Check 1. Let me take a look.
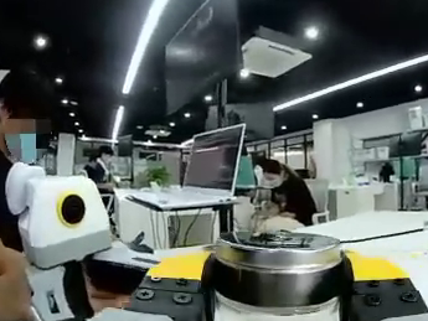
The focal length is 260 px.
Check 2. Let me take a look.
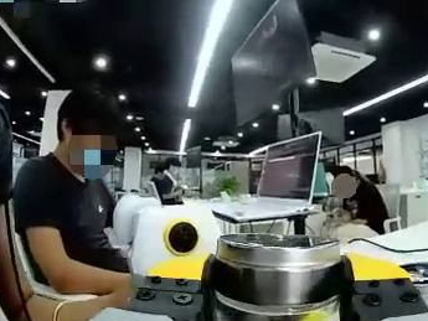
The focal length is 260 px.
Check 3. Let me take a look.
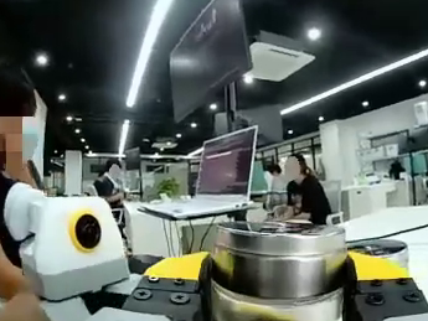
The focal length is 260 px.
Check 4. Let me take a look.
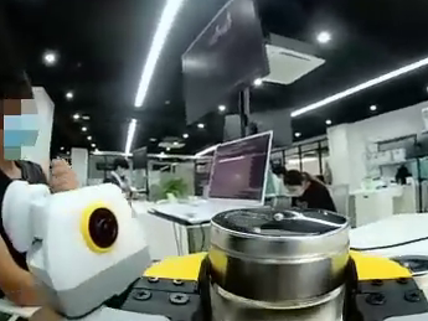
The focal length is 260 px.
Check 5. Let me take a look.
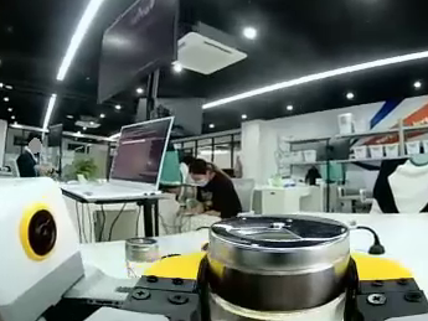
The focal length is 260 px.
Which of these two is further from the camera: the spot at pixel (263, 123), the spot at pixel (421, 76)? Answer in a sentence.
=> Out of the spot at pixel (263, 123) and the spot at pixel (421, 76), the one further from the camera is the spot at pixel (263, 123).
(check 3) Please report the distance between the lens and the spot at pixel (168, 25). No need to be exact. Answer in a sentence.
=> The estimated depth of the spot at pixel (168, 25) from the camera is 10 ft.
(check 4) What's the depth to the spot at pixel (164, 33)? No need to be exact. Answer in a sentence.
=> From where the picture was taken, the spot at pixel (164, 33) is about 8 ft away.
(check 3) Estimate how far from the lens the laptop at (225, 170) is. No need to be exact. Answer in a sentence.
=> The z-distance from the camera to the laptop at (225, 170) is 3 ft.
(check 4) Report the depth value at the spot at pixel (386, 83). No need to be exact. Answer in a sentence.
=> Judging by eye, the spot at pixel (386, 83) is 14 ft from the camera.
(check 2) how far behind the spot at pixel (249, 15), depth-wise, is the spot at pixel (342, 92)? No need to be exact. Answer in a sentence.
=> The spot at pixel (342, 92) is more remote from the camera than the spot at pixel (249, 15) by 6 ft.
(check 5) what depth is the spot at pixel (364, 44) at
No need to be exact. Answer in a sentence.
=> From the lens, the spot at pixel (364, 44) is about 10 ft away.
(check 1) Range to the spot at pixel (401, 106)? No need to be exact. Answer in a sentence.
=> Relative to the camera, the spot at pixel (401, 106) sits at a depth of 15 ft.
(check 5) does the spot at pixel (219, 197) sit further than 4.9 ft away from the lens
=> yes
